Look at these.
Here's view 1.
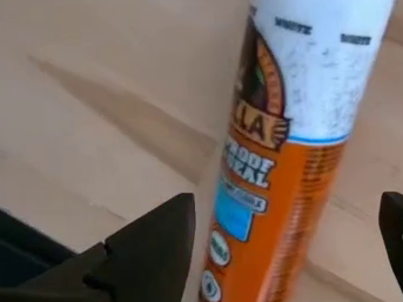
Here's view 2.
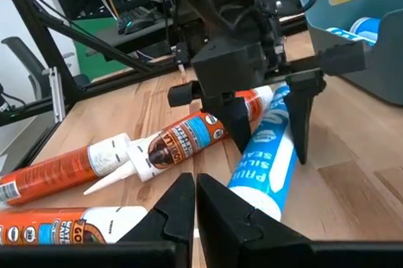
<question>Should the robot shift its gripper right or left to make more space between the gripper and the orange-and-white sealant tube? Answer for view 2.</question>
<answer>right</answer>
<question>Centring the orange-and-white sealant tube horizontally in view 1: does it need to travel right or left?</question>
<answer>left</answer>
